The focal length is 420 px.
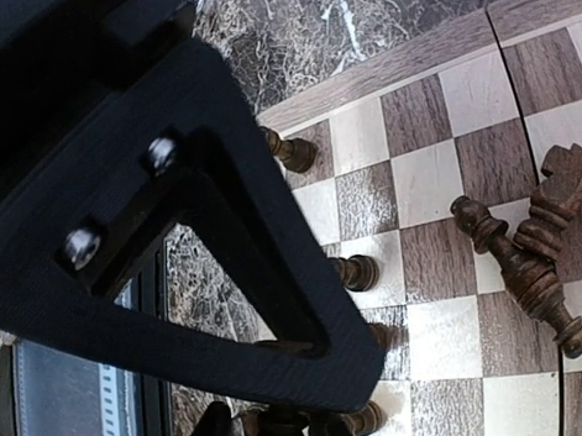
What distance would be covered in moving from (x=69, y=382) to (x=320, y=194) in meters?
0.407

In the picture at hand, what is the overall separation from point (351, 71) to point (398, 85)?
0.097ft

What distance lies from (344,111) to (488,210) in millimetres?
88

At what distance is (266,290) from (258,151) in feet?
0.103

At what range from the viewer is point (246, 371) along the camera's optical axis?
0.074 metres

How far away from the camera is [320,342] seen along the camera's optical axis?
86 millimetres

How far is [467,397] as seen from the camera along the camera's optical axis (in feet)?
0.454

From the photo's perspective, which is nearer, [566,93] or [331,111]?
[566,93]

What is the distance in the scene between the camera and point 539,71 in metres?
0.136

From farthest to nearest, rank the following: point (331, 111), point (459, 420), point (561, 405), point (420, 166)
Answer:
1. point (331, 111)
2. point (420, 166)
3. point (459, 420)
4. point (561, 405)

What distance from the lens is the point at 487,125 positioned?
0.149 m

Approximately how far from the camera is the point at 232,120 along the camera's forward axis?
0.255 ft

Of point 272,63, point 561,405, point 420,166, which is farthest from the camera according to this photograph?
point 272,63

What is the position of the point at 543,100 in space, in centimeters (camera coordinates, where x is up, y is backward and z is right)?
(4.2, -13.4, 9.4)

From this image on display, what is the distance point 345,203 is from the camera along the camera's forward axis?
0.189 m

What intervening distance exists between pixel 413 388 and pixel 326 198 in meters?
0.093

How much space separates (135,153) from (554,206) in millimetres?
120

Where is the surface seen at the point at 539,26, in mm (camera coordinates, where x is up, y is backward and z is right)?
(74, -136, 99)

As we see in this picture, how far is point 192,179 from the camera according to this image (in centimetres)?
8.9

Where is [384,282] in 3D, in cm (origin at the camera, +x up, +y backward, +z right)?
(-2.6, -17.0, 3.9)

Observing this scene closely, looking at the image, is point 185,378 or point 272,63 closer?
point 185,378

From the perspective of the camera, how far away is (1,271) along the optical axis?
53mm

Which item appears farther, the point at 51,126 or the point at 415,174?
the point at 415,174
